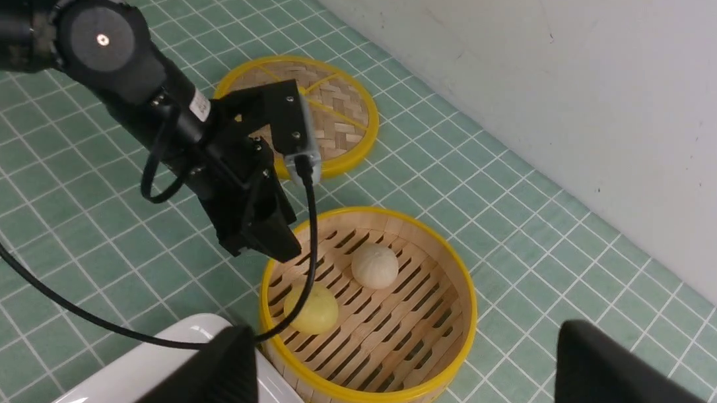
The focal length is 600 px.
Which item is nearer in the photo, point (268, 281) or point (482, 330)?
point (268, 281)

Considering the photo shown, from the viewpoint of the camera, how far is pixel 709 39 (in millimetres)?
601

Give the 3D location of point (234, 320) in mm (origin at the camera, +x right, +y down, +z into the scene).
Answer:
(-130, 126, 636)

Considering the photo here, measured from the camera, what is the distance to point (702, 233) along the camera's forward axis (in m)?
0.71

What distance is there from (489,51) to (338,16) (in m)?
0.30

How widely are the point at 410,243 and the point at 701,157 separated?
1.126ft

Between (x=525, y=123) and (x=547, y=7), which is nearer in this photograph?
(x=547, y=7)

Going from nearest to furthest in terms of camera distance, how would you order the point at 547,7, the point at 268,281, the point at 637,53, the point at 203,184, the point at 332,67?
the point at 203,184
the point at 268,281
the point at 637,53
the point at 547,7
the point at 332,67

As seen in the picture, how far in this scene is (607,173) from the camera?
769mm

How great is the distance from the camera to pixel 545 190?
0.83 metres

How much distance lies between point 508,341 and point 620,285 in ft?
0.60

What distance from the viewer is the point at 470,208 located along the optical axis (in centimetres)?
78.5

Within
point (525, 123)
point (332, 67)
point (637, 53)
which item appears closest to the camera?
point (637, 53)

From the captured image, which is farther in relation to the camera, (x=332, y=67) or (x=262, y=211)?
(x=332, y=67)

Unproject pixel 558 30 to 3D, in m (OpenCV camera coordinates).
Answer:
(0.243, -0.208, 0.725)

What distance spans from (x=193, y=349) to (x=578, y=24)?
56.0 cm

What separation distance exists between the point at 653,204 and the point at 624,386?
733 millimetres

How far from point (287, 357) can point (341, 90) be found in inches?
16.74

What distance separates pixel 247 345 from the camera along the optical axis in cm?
10.9

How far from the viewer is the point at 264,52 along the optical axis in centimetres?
91.7

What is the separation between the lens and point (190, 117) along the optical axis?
418 millimetres

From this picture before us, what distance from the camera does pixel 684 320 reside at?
0.72 m

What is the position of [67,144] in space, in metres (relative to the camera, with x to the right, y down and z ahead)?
(-0.354, -0.069, 0.750)
